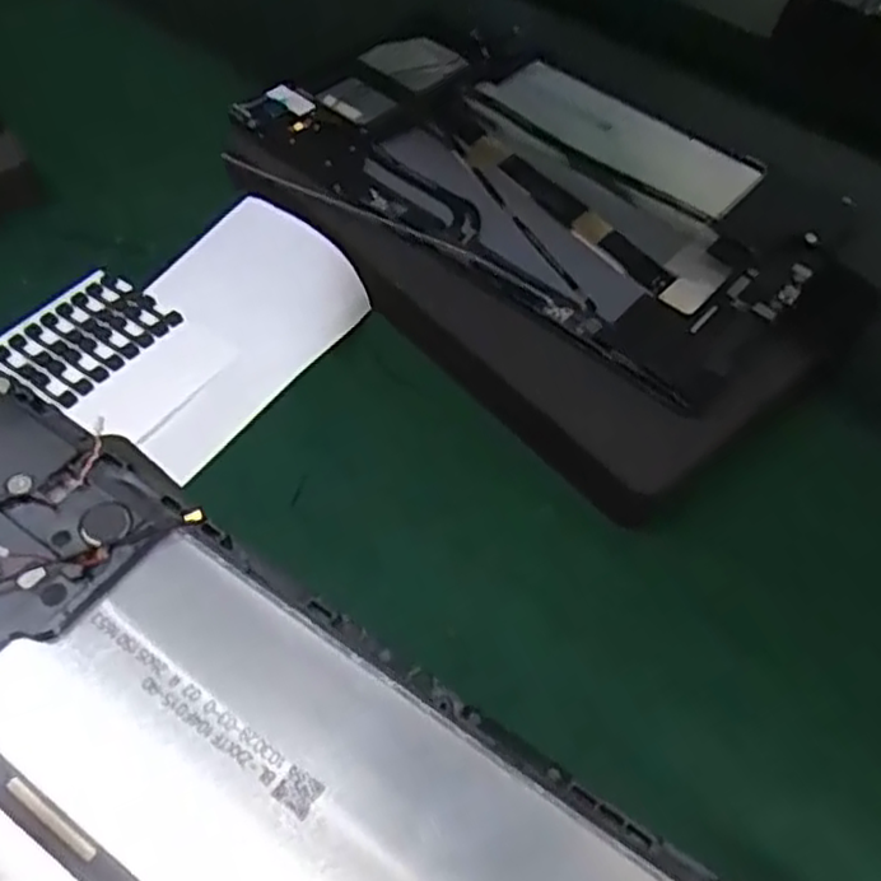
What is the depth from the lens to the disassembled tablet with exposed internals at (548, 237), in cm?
37.1
